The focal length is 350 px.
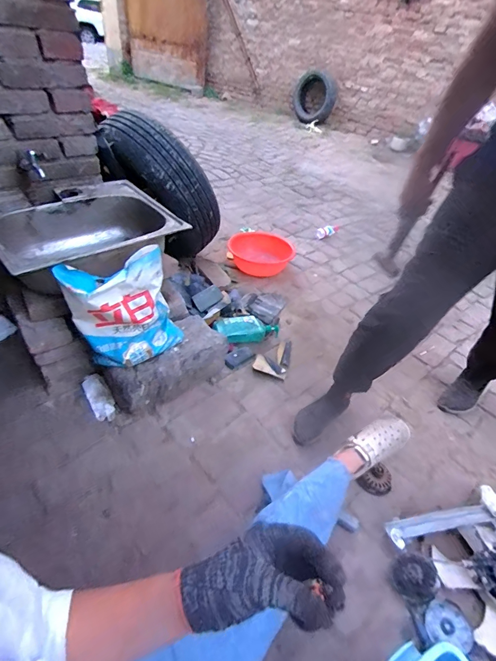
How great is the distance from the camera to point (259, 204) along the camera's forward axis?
8.575 ft

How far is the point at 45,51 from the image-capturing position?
1.07m

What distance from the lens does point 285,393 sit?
1.31 meters

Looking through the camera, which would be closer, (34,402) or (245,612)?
(245,612)

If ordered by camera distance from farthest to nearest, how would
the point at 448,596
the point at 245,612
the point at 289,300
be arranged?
the point at 289,300
the point at 448,596
the point at 245,612

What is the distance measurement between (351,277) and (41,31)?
165.7 centimetres

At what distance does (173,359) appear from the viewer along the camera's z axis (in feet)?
3.69

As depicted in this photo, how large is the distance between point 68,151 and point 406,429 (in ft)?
4.64

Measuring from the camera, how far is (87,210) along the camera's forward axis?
1257 millimetres

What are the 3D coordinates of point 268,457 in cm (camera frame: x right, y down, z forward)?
(6.5, 40.5, 110.9)

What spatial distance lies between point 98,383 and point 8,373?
33.6cm

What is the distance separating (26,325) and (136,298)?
0.35 meters

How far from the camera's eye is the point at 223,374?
1.34 metres

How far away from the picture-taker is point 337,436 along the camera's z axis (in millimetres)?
1175

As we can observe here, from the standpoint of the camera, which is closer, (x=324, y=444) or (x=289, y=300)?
(x=324, y=444)

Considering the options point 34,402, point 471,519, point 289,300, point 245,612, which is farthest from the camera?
point 289,300

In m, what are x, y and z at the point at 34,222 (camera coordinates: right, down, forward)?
(-0.719, -0.363, 1.176)

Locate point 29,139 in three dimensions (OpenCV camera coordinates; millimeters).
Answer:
(-704, -617, 1127)

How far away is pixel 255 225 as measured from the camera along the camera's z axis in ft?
7.94

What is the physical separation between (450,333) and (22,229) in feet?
5.95

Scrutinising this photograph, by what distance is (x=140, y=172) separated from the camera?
1357mm

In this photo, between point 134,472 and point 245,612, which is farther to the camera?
point 134,472

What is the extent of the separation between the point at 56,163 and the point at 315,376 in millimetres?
1207
